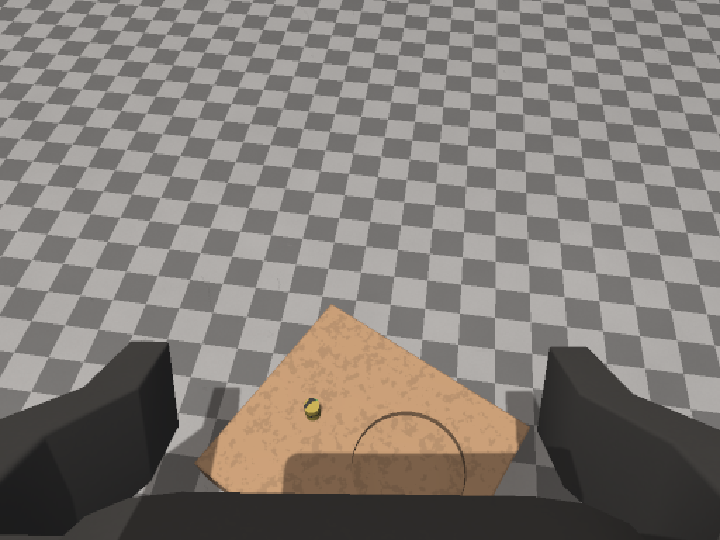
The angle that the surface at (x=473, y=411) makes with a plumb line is 90 degrees.
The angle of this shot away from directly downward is 35 degrees.
